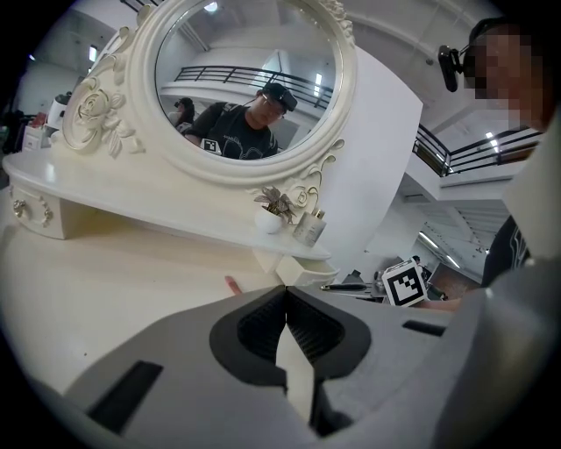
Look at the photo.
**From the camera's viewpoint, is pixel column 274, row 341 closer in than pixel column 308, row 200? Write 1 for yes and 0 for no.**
1

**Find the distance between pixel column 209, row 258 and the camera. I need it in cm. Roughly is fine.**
24

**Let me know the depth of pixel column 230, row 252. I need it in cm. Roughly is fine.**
29

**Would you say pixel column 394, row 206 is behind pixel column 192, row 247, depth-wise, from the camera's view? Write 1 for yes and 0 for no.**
1

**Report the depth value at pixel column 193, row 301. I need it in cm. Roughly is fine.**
15

